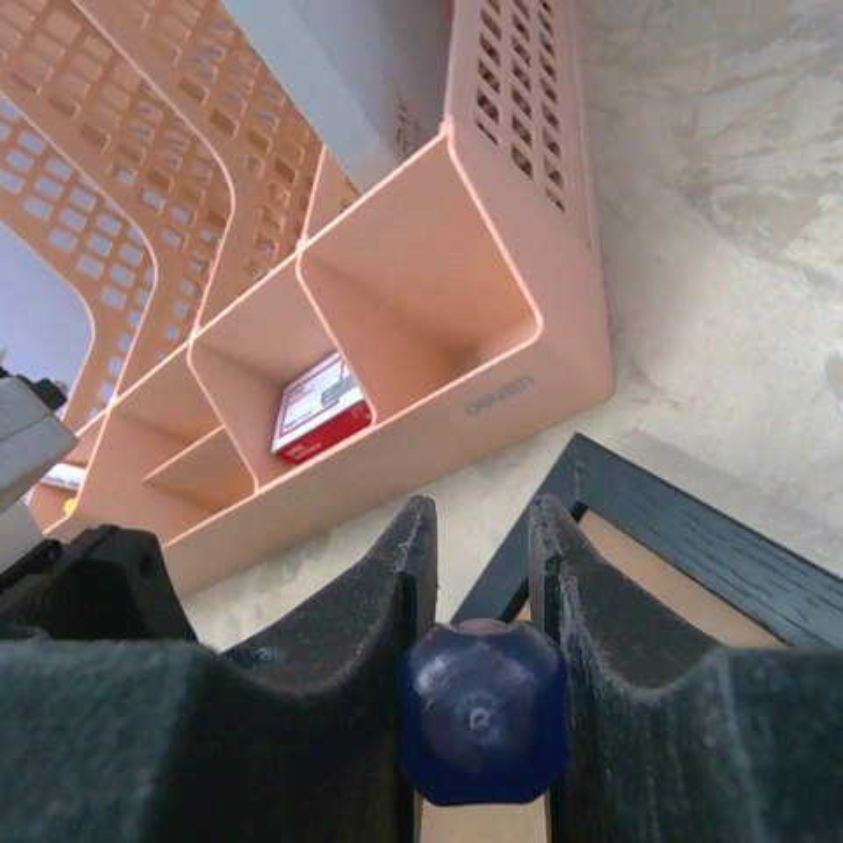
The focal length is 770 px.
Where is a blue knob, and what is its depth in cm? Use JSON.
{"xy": [480, 668], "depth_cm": 8.9}
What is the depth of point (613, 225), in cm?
31.8
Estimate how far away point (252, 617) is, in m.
0.38
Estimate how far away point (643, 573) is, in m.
0.21
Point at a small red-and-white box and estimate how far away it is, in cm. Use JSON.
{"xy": [325, 408], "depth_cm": 32.7}
